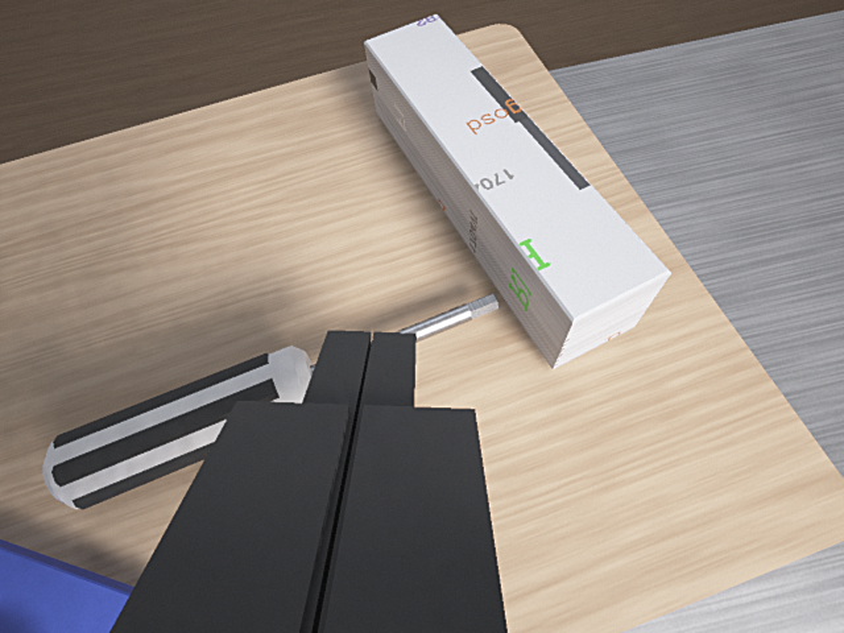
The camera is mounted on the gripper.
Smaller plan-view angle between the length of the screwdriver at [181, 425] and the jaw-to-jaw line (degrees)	24 degrees
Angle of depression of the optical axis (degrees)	62 degrees
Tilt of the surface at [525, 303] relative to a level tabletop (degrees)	90 degrees
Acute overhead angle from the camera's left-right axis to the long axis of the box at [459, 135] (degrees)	63 degrees
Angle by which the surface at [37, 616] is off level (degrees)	0 degrees
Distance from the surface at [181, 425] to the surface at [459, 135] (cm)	12.4 centimeters
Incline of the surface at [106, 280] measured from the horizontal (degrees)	0 degrees
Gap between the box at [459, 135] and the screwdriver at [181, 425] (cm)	0.6 centimeters
